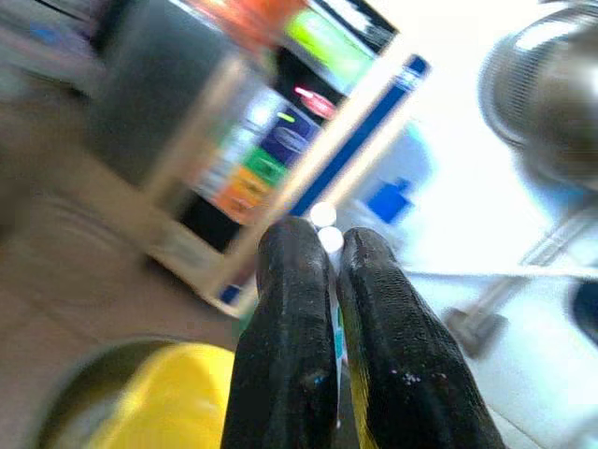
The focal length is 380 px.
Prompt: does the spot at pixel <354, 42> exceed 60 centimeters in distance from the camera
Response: no

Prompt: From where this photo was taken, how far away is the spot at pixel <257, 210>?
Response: That's 30.2 centimeters.

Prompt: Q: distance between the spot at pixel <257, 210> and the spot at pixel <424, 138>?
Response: Just about 25.9 centimeters.

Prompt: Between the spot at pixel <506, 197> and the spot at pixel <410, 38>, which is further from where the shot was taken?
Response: Looks like the spot at pixel <506, 197>.

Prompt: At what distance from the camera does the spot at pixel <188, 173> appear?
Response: Roughly 29.1 centimeters from the viewpoint.

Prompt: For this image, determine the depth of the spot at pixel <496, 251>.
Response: Approximately 49.6 centimeters.

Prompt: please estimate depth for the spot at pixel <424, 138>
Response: Its depth is about 46.0 centimeters.

